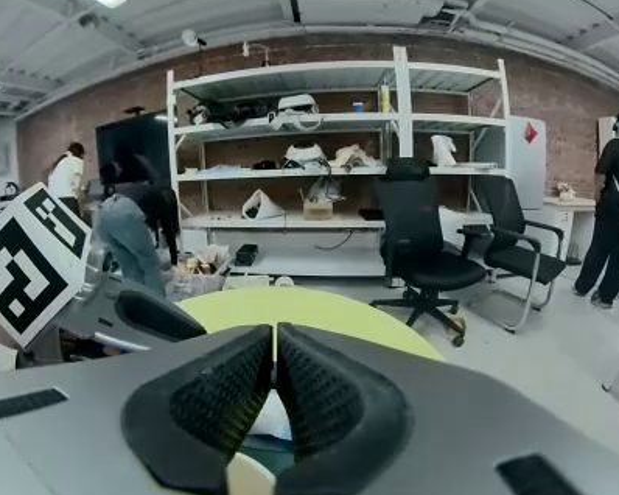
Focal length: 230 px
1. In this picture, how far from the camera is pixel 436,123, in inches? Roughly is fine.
Approximately 74 inches.
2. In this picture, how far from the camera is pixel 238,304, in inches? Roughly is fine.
Approximately 22 inches.
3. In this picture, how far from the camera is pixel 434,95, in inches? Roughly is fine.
Approximately 84 inches.
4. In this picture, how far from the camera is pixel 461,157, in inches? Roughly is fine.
Approximately 92 inches.
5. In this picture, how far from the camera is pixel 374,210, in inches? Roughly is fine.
Approximately 85 inches.
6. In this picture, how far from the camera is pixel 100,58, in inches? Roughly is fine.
Approximately 75 inches.
